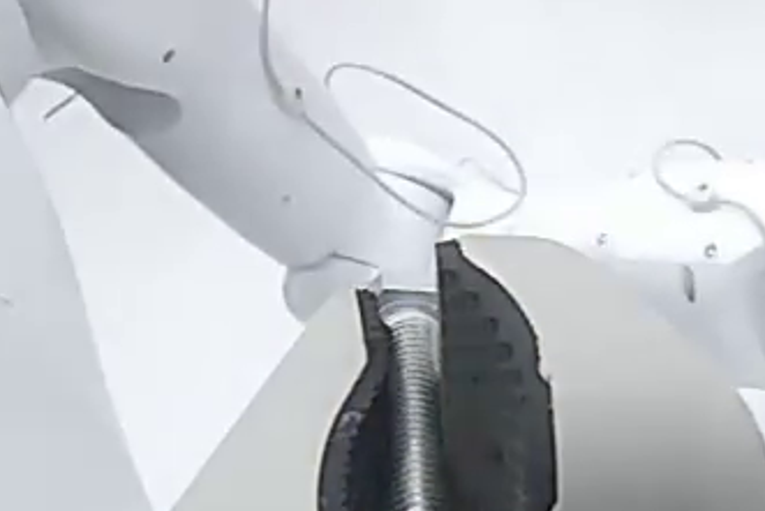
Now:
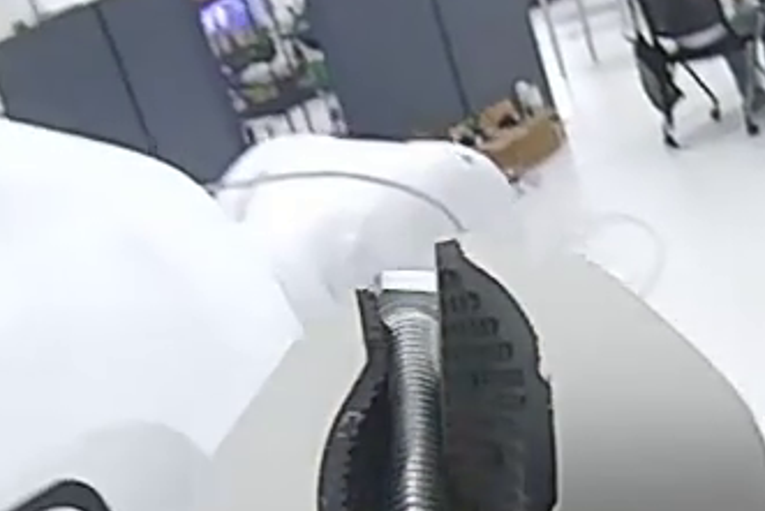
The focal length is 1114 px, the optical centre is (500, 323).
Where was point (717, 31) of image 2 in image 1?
out of view
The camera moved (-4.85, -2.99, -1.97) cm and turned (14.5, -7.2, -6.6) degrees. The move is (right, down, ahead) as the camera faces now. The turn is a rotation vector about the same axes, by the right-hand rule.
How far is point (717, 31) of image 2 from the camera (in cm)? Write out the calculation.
In image 1: out of view, so can't triangulate
Depth ~ 431.4 cm
